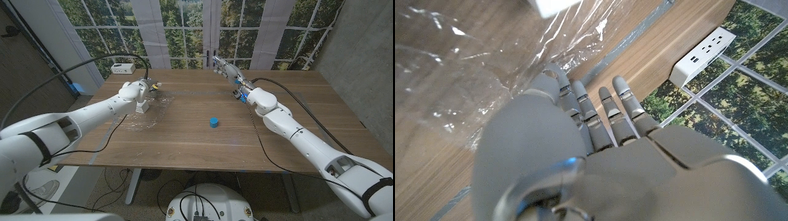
Point (742, 48) appears at a camera distance of 368 mm.
From the viewpoint of this photo, the plastic wrap @ (469, 68) is 104 mm away.
The depth of point (465, 198) is 234 mm.
The estimated depth of the power strip @ (702, 51) from the camera is 336 mm.
